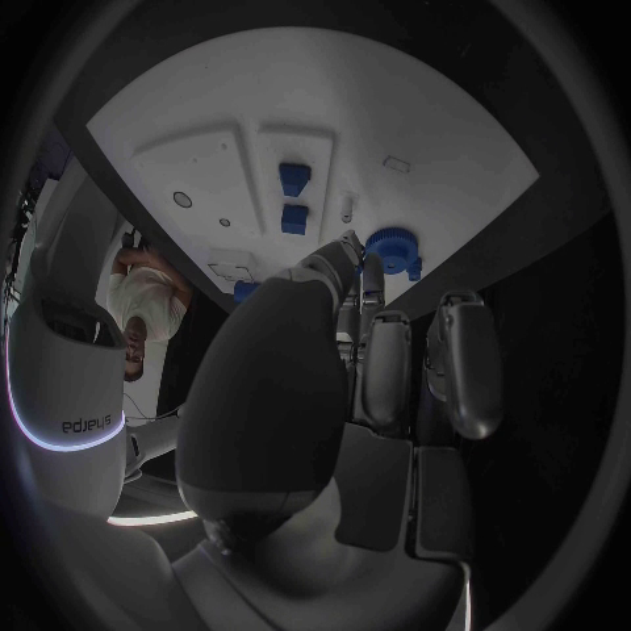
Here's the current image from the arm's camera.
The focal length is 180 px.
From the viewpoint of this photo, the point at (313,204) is 14.4 cm away.
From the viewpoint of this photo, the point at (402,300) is 31.6 cm away.
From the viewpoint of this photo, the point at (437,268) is 20.5 cm away.
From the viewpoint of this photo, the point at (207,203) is 14.3 cm away.
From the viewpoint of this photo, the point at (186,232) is 18.3 cm away.
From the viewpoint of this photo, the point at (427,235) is 16.1 cm away.
